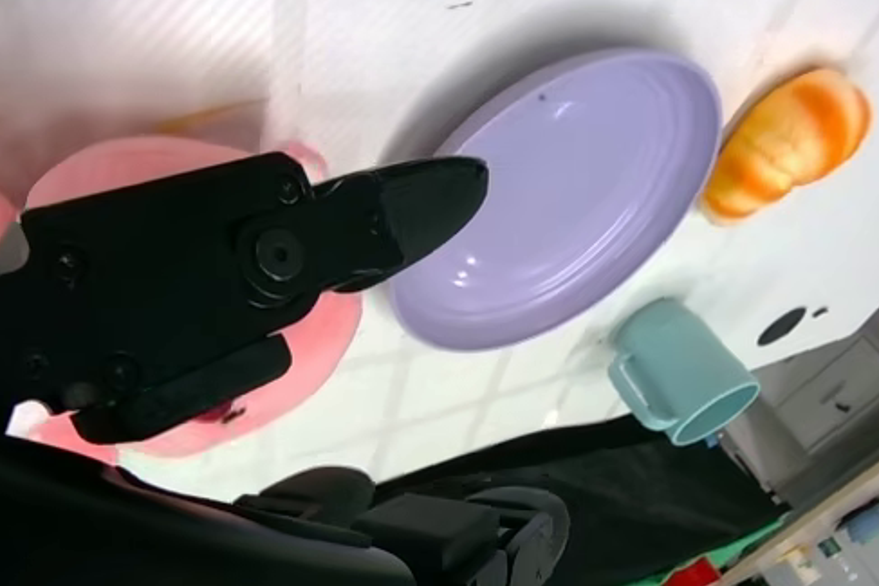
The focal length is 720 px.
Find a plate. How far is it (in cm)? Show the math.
Location: (600, 146)
Opposite edges: (413, 333), (686, 60)
Size in the image = √((686 − 413)² + (333 − 60)²) = 386 px
True size ≈ 18.6 cm
Depth = focal length × true size / size in the image = 720 × 18.6 / 386 = 34.7 cm
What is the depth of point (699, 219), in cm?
48.5
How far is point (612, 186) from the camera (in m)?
0.402
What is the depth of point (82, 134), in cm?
24.7
